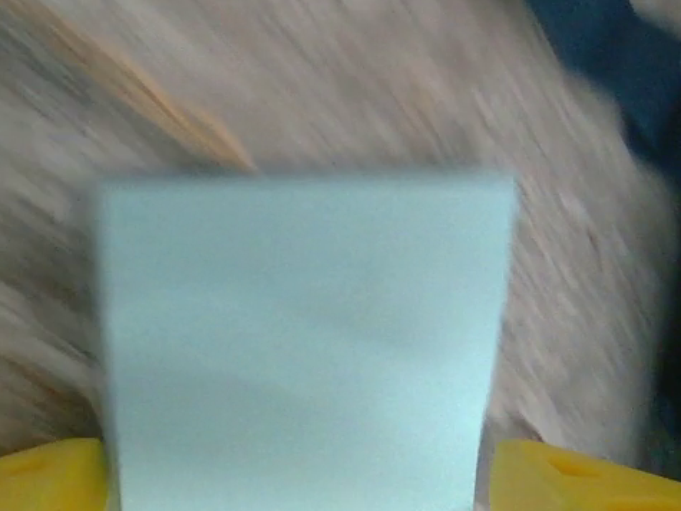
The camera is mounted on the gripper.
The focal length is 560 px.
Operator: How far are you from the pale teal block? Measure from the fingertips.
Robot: approximately 1.6 centimeters
